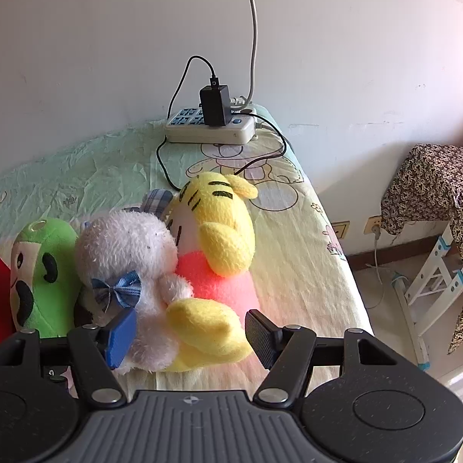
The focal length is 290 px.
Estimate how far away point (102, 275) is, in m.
0.189
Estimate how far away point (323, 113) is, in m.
0.588
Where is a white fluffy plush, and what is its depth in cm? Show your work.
Location: (119, 242)
Opposite edges: (107, 215), (162, 369)
Span in the image = √((162 − 107)² + (369 − 215)²) = 164 px
Real span ≈ 11.1 cm
Depth = focal length × real span ÷ span in the image = 290 × 11.1 ÷ 164 = 19.6 cm
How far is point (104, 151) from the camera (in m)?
0.555
